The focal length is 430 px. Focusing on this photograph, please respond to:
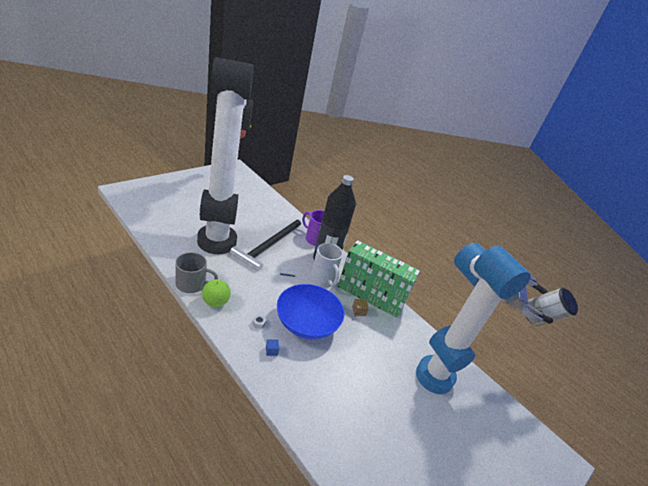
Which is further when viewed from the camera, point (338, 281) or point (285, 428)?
point (338, 281)

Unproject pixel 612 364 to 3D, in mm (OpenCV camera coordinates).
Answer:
(1510, 637, 2232)

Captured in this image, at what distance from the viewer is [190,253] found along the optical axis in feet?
3.90

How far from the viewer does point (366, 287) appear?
1.27 meters

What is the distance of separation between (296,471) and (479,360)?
105.7 cm

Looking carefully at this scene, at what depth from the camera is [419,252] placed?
2.66 metres

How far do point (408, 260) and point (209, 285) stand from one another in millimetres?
1659

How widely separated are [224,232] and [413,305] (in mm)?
1288

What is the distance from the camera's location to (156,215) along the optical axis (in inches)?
55.63

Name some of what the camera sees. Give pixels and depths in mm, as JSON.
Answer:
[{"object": "cube", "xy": [272, 347], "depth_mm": 1058}, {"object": "block", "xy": [360, 307], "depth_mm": 1224}, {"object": "mug", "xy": [191, 278], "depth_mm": 1145}, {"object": "box", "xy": [377, 278], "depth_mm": 1232}]

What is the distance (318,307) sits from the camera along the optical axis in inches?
48.11

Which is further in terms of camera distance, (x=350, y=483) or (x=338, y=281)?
(x=338, y=281)

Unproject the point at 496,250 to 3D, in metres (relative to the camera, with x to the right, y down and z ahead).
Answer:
(0.362, 0.016, 0.893)

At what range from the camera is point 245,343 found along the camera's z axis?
1.09 metres

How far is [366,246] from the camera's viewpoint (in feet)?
4.15

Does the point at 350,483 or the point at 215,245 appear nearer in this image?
the point at 350,483

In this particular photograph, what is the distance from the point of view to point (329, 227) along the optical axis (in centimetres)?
129.3

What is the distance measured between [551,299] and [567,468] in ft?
1.30
